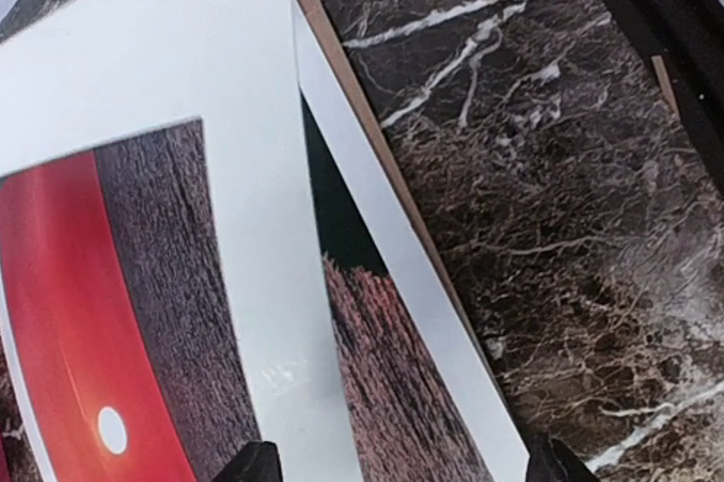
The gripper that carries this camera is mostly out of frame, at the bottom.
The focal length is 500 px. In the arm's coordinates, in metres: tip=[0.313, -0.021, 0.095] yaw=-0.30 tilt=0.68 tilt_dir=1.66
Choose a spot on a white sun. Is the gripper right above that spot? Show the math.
White sun: at (112, 430)
Spot straight below the gripper: (471, 395)
Offset right in the picture ≈ -0.193 m
Offset up in the picture ≈ -0.041 m
Picture right, in the arm's axes = (cos(yaw), sin(yaw)) = (cos(-0.30), sin(-0.30)) = (0.955, -0.296)
Picture up, in the arm's axes = (-sin(yaw), cos(yaw)) = (0.296, 0.955)
Move = offset right * picture right + offset up * picture up = -0.193 * (0.955, -0.296) + (-0.041) * (0.296, 0.955) = (-0.196, 0.018) m
Goal = tip + move = (0.313, -0.021) + (-0.196, 0.018) = (0.117, -0.003) m
Length of the move = sqrt((-0.196)^2 + 0.018^2) = 0.197 m
Lined up (within 0.02 m)? 0.197 >= 0.02, so no
